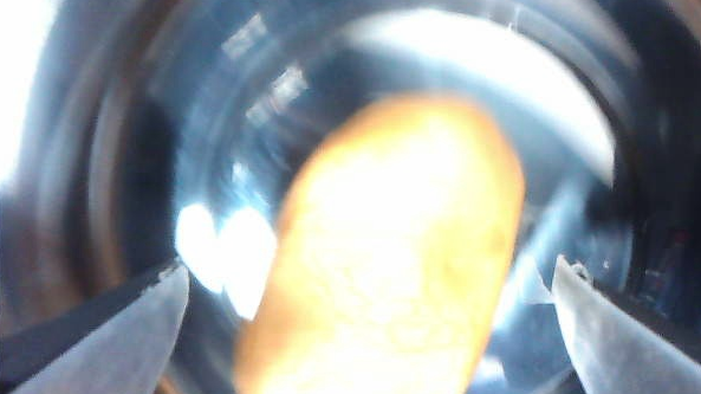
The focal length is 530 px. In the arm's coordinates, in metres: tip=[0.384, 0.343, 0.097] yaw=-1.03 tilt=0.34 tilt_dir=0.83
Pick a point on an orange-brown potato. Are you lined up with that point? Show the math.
Orange-brown potato: at (384, 275)
Going straight down, the gripper lands at: (381, 274)
Gap right in the image ≈ 0.003 m
Gap up in the image ≈ 0.007 m
Image right, in the arm's axes = (cos(yaw), sin(yaw)) = (cos(-1.03), sin(-1.03)) = (0.515, -0.857)
Image up, in the arm's axes = (-sin(yaw), cos(yaw)) = (0.857, 0.515)
Move = gap right · image right + gap up · image up = 0.003 · (0.515, -0.857) + 0.007 · (0.857, 0.515) = (0.008, 0.001) m
New position = tip + move = (0.384, 0.343) + (0.008, 0.001) = (0.392, 0.344) m
Length of the move = √(0.008² + 0.001²) = 0.008 m
Lined up (within 0.02 m)? 0.008 < 0.02, so yes
